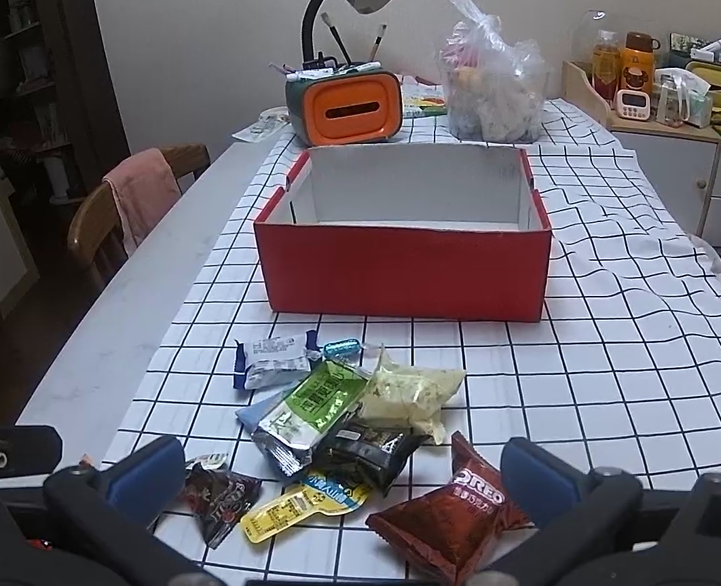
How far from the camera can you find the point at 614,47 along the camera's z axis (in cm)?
93.6

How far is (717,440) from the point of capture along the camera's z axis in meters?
0.338

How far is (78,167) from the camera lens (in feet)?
9.193

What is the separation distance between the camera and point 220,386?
1.480ft

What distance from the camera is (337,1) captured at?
3.719 feet

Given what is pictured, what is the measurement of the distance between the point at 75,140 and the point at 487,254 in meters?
3.084

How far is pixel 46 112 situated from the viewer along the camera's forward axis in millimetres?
2764

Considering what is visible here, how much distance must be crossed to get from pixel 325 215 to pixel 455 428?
15.10 inches

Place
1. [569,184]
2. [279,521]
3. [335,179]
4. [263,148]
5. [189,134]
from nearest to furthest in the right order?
1. [279,521]
2. [335,179]
3. [569,184]
4. [263,148]
5. [189,134]

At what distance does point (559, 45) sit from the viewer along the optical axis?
1.105 meters

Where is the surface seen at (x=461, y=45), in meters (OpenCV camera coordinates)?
(0.181, -0.443, 0.816)

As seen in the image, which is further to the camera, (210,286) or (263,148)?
(263,148)

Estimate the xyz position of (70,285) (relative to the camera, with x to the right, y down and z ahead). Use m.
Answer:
(-1.350, -0.051, 2.087)

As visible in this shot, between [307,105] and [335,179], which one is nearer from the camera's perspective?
[335,179]

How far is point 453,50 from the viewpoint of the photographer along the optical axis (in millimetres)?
830

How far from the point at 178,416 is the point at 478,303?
0.299 meters

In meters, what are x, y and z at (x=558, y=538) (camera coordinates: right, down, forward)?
(0.030, 0.036, 0.065)

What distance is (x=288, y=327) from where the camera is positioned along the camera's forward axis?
1.676 ft

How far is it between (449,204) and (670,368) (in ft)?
1.137

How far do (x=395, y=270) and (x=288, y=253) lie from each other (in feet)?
0.340

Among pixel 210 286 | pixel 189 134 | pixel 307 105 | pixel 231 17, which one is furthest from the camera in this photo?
pixel 189 134

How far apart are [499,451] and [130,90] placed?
1.404m

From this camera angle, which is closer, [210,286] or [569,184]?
[210,286]
